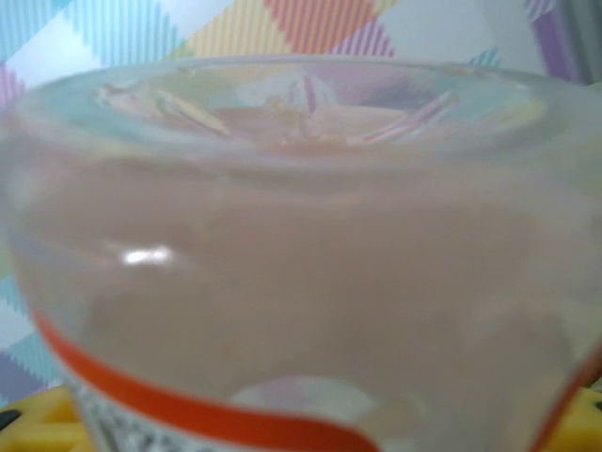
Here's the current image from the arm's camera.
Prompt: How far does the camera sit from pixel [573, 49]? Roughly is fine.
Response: About 37cm

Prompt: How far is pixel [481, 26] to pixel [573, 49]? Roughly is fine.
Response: About 10cm

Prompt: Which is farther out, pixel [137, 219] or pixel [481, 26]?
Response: Pixel [481, 26]

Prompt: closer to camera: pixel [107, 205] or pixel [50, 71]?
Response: Pixel [107, 205]

